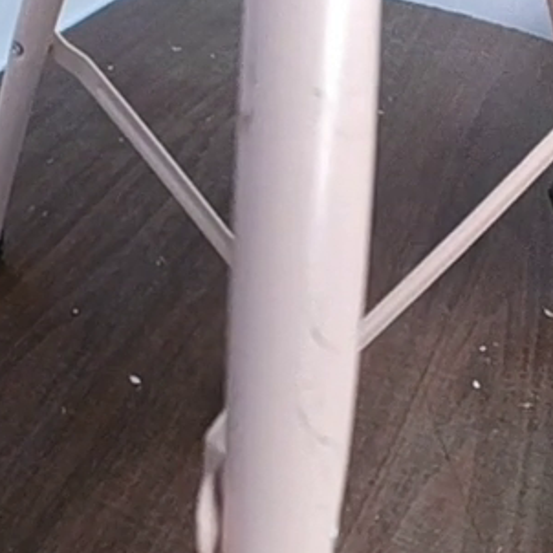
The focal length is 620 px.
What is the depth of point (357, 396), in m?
0.26
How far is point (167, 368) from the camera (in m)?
0.27
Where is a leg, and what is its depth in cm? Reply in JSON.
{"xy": [306, 119], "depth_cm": 5.0}
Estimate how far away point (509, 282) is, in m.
0.30
